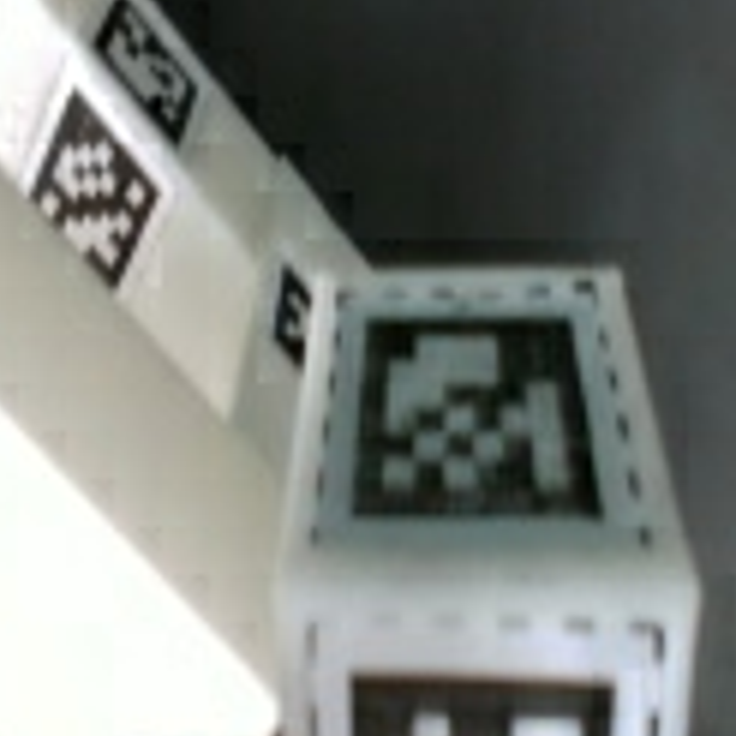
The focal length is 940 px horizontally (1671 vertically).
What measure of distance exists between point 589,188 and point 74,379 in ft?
0.418

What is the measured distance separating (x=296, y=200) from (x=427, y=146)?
3.2 cm

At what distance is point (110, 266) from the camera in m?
0.195

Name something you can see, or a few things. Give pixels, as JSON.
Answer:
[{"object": "leg", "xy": [481, 535]}]

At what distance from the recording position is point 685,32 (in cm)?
21.1

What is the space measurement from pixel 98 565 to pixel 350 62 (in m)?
0.103

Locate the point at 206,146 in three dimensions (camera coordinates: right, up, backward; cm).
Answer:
(-3.4, 2.6, -20.0)

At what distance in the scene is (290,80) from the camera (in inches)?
8.55

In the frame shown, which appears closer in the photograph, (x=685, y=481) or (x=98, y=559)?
(x=98, y=559)

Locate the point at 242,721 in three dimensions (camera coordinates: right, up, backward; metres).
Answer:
(-0.019, -0.029, -0.142)

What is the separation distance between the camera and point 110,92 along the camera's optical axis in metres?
0.186

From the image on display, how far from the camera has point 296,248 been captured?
0.207 m

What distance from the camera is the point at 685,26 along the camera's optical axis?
0.211 metres

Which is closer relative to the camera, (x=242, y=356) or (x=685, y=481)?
(x=242, y=356)

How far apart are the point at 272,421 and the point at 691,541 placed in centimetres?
12.8

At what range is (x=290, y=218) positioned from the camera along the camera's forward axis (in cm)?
21.1

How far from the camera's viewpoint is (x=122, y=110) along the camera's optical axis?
18.7 centimetres

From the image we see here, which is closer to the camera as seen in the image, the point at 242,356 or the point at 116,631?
the point at 116,631
